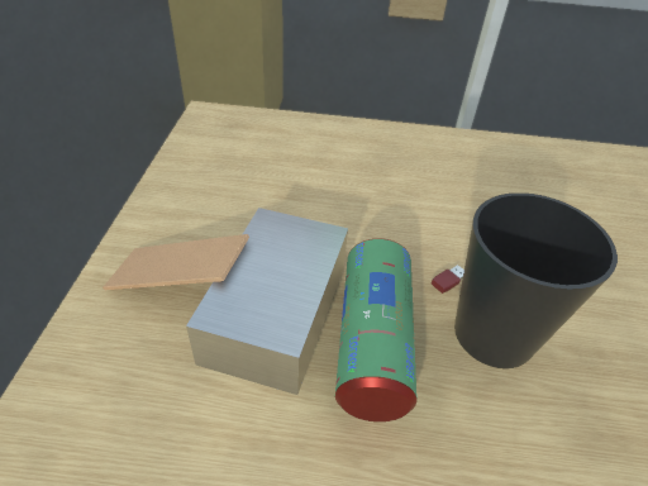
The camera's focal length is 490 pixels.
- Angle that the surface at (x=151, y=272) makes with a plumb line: 65 deg
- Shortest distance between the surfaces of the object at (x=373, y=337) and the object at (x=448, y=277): 2.7 centimetres
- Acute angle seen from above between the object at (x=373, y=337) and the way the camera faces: 3 deg
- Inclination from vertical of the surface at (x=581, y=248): 7 deg
